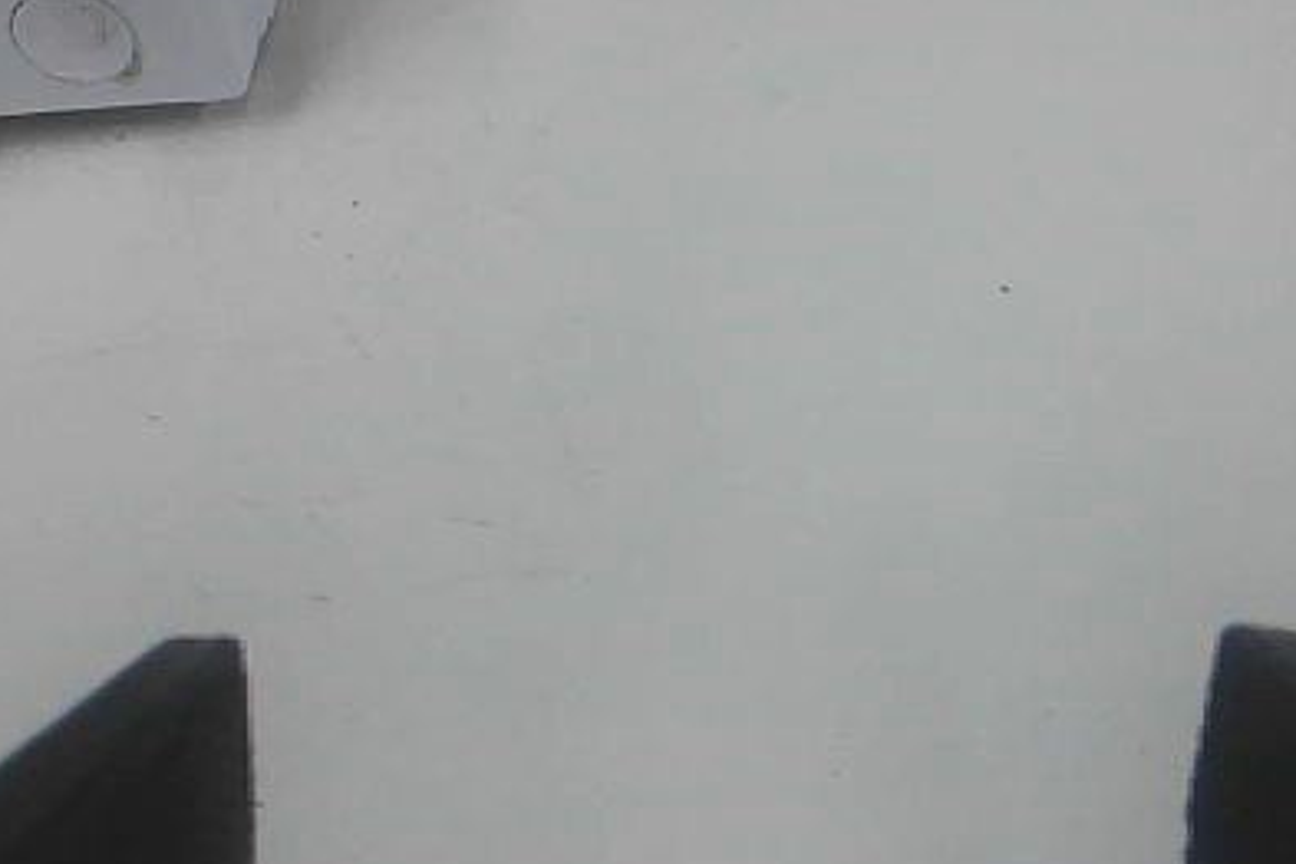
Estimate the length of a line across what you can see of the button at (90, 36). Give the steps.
Physical size ≈ 3.5 cm
Edges: (14, 36), (133, 36)
Apparent size = 133 − 14 = 119 px
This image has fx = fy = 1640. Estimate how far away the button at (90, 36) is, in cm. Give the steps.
Depth = focal length × physical size / apparent size = 1640 × 3.5 / 119 = 48.2 cm
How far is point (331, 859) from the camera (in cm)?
37.6
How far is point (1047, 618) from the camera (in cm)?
41.0
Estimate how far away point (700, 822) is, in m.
0.378
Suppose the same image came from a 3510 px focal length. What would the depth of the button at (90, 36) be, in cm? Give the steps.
Depth = focal length × physical size / apparent size = 3510 × 3.5 / 119 = 103.2 cm
